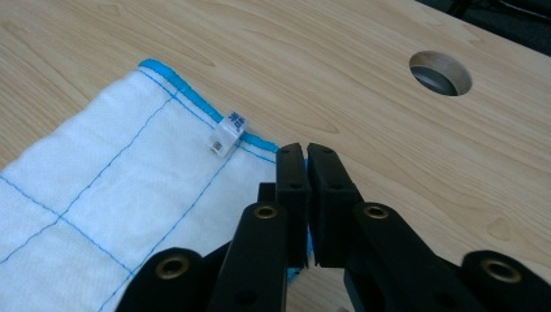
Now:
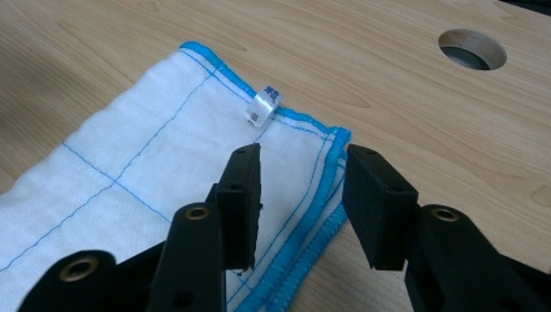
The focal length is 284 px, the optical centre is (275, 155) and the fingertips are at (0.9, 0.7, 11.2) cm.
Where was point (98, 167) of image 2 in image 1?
[40, 201]
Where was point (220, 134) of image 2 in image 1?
[180, 164]
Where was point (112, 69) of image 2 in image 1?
[65, 82]
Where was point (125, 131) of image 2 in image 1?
[73, 162]
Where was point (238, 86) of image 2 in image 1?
[202, 109]
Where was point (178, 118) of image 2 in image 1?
[135, 146]
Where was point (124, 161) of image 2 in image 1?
[71, 195]
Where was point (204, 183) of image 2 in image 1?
[161, 219]
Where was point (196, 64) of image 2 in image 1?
[156, 85]
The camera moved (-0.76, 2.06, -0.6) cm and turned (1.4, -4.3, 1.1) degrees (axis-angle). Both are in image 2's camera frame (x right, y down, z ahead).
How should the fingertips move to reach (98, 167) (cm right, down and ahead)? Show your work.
Same point in image 1: (40, 201)
Lens distortion: small
With the camera's turn undone = (40, 201) rotated by (-1.4, 4.3, -1.1) degrees = (74, 209)
Parallax in y = 209 − 167 = 42 px
Pixels from centre = 209 − 155 = 54 px
Depth = (focal length × move down − pixels from centre × move ahead) / parallax = (284 × 2.06 − 54 × (-0.6)) / 42 = (585.04 − (-32.4)) / 42 = 617.44 / 42 = 14.7 cm
Right of the camera = (x − centre x) × depth / focal length = (98 − 275) × 14.7 / 284 = -9.2 cm
Down from the camera = (y − centre y) × depth / focal length = (167 − 155) × 14.7 / 284 = 0.6 cm
From the fingertips = (right, down, depth) − fingertips = (-9.2, 0.6, 14.7) − (0.9, 0.7, 11.2) = (-10.1, -0.1, 3.5) cm
Between the fingers? no
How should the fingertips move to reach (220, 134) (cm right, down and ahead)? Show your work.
Same point in image 1: (180, 164)
Lens distortion: small
With the camera's turn undone = (180, 164) rotated by (-1.4, 4.3, -1.1) degrees = (203, 172)
Parallax in y = 172 − 134 = 38 px
Pixels from centre = 172 − 155 = 17 px
Depth = (focal length × move down − pixels from centre × move ahead) / parallax = (284 × 2.06 − 17 × (-0.6)) / 38 = (585.04 − (-10.2)) / 38 = 595.24 / 38 = 15.7 cm
Right of the camera = (x − centre x) × depth / focal length = (220 − 275) × 15.7 / 284 = -3.0 cm
Down from the camera = (y − centre y) × depth / focal length = (134 − 155) × 15.7 / 284 = -1.2 cm
From the fingertips = (right, down, depth) − fingertips = (-3.0, -1.2, 15.7) − (0.9, 0.7, 11.2) = (-3.9, -1.9, 4.5) cm
Between the fingers? no
